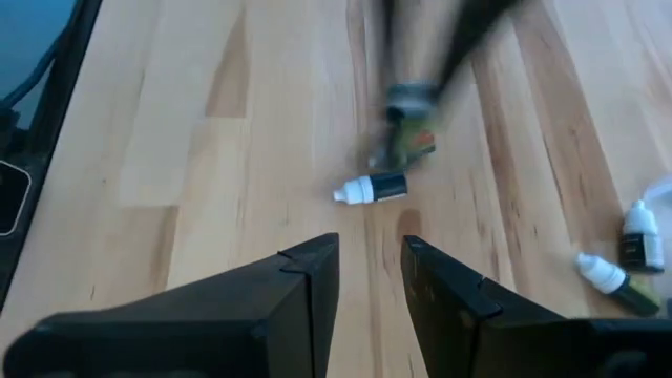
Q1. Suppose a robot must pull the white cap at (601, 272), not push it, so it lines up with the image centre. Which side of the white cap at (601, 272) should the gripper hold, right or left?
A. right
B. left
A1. B

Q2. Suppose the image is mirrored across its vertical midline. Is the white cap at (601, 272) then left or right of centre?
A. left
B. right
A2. A

